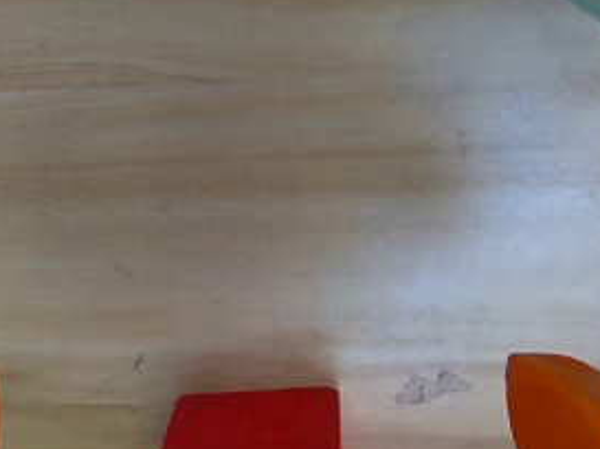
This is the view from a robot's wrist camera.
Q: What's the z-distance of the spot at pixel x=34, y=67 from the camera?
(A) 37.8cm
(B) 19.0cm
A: B
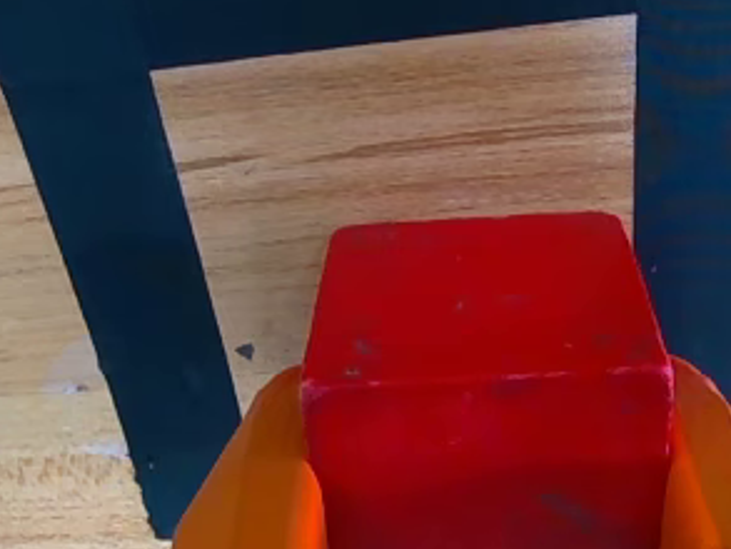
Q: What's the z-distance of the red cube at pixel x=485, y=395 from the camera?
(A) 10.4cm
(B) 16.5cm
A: A
